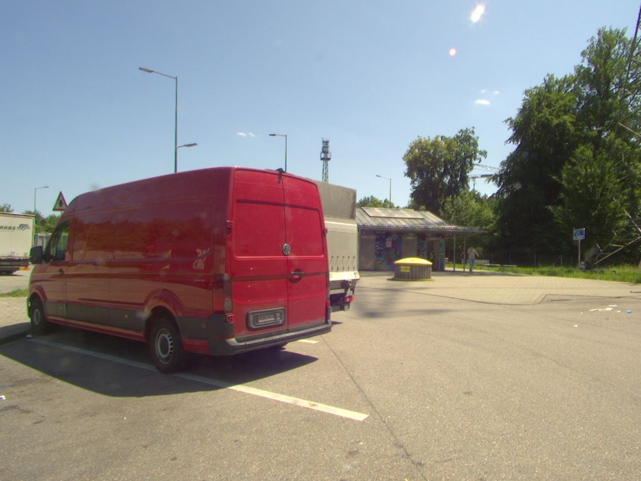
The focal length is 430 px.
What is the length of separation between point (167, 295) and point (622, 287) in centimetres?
1851

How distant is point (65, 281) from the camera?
7.71 m

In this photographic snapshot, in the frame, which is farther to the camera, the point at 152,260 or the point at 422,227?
the point at 422,227

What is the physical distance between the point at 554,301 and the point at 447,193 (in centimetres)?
5182

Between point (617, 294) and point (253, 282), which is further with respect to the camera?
point (617, 294)

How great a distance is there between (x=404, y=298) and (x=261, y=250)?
9693 mm

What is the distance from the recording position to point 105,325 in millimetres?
6752

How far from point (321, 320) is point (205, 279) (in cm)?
177

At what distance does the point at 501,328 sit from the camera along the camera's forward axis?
8344 mm

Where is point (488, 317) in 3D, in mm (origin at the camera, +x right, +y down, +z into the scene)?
(4031, 1760, 9882)

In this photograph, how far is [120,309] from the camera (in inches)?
250

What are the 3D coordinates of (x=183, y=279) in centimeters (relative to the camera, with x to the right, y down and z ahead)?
(-165, 46, 537)

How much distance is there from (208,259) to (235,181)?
93cm

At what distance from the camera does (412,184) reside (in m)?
67.5

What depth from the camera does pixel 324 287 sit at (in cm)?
613

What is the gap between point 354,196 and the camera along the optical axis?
952 centimetres

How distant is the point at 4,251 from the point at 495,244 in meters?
53.2

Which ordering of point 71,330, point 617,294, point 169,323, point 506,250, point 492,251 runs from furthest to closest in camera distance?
point 492,251, point 506,250, point 617,294, point 71,330, point 169,323

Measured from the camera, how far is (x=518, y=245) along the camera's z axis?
171ft

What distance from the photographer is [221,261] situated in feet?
16.4

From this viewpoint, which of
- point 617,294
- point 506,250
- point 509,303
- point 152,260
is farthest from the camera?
point 506,250

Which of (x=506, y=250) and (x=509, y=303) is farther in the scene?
(x=506, y=250)

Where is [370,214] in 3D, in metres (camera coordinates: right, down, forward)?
(3.63, -1.80, 30.66)
